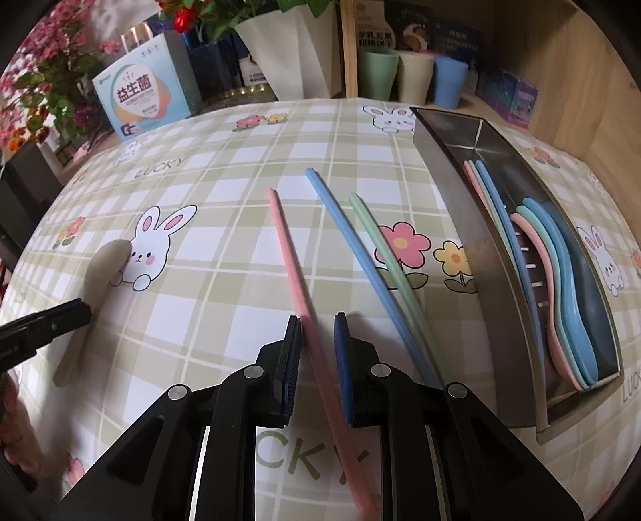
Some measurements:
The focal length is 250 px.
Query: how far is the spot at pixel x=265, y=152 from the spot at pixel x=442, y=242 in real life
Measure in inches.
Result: approximately 7.6 inches
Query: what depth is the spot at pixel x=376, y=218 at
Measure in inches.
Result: approximately 6.8 inches
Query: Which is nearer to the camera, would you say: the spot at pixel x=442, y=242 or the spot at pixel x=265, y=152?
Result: the spot at pixel x=442, y=242
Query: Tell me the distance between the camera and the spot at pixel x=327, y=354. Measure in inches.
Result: approximately 4.8 inches
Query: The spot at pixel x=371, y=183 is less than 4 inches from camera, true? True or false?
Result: false
